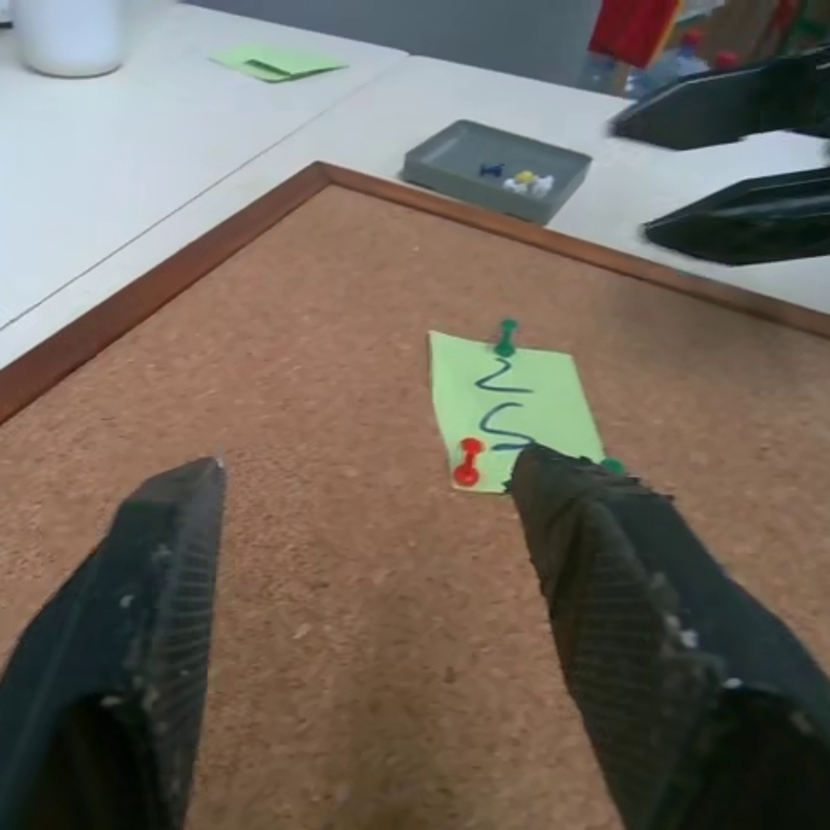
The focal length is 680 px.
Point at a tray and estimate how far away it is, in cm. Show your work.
Pixel: (453, 161)
Endpoints: (416, 147), (574, 192)
Apparent size = sqrt((574 - 416)**2 + (192 - 147)**2) = 164 px
Real size ~ 9.4 cm
Depth = focal length * real size / apparent size = 680 * 9.4 / 164 = 39.0 cm
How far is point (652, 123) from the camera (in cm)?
26.0
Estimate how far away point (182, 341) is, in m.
0.24
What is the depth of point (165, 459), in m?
0.19
